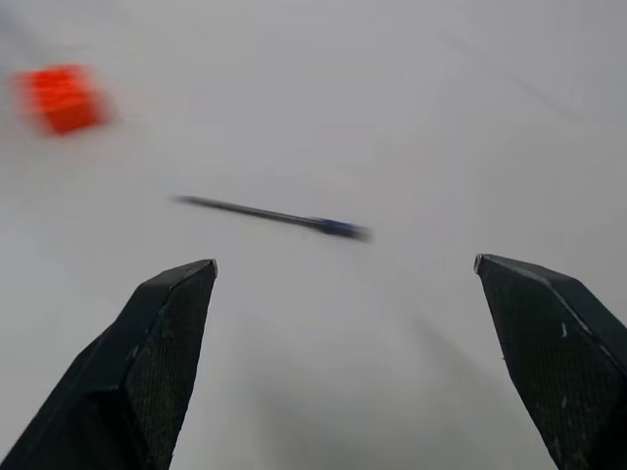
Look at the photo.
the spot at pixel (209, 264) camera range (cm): 9.7
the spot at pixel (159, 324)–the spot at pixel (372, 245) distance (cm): 14.6
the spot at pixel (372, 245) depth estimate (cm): 19.9
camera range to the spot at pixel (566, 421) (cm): 6.6
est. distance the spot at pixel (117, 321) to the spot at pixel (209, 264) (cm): 3.4
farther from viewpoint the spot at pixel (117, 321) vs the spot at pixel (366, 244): spot at pixel (366, 244)
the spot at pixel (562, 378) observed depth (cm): 6.8
